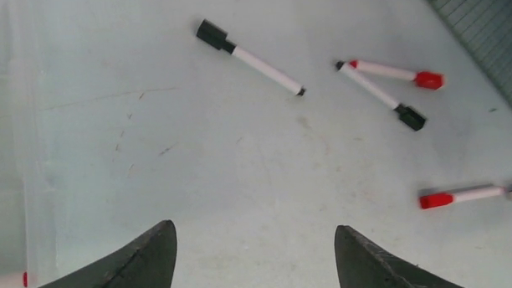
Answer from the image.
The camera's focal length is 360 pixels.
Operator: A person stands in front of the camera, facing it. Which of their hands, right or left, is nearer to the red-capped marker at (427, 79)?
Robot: left
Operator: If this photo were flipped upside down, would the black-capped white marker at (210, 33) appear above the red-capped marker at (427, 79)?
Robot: no
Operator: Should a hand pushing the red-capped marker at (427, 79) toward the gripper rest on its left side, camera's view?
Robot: no
